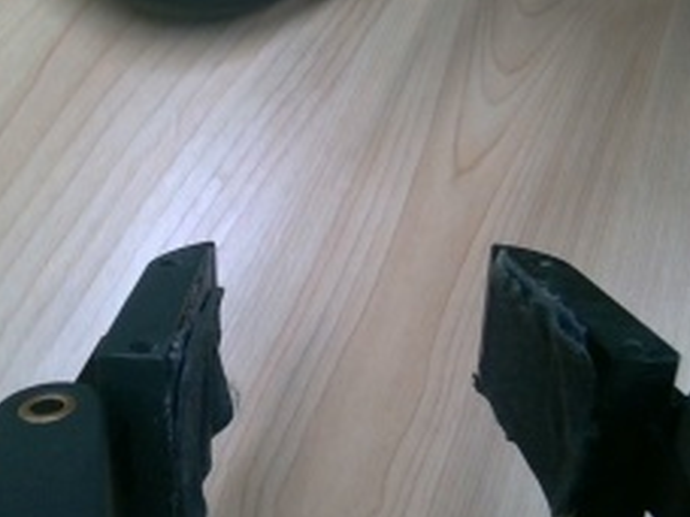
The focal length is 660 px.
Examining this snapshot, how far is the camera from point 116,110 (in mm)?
187

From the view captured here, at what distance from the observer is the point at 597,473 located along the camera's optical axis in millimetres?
79

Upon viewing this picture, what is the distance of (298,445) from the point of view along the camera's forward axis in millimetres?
154

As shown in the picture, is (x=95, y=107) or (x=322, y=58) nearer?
(x=95, y=107)

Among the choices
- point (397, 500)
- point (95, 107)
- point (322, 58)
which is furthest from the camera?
point (322, 58)

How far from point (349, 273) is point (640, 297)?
83mm

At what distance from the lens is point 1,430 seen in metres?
0.06

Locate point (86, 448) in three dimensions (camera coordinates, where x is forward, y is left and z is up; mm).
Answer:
(62, 26, -19)

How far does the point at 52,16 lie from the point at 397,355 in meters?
0.15

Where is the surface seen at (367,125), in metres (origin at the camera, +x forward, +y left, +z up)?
(0.202, -0.006, 0.040)

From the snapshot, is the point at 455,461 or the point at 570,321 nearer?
the point at 570,321

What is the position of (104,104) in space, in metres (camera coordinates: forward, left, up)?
(0.187, 0.070, 0.045)

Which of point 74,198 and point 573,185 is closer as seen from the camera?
point 74,198

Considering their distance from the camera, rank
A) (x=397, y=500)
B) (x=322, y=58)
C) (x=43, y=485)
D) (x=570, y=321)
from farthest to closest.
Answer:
(x=322, y=58) → (x=397, y=500) → (x=570, y=321) → (x=43, y=485)

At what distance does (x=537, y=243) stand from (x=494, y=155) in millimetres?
31

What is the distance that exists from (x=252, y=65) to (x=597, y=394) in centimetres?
15.9

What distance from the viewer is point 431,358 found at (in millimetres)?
171

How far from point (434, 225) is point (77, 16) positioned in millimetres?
127

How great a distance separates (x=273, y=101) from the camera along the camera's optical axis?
0.20 meters

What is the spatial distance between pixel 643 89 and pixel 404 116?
86mm

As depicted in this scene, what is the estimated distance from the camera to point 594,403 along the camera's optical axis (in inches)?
3.00

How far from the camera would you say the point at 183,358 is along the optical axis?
0.08 m

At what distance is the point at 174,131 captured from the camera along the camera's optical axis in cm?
18.8
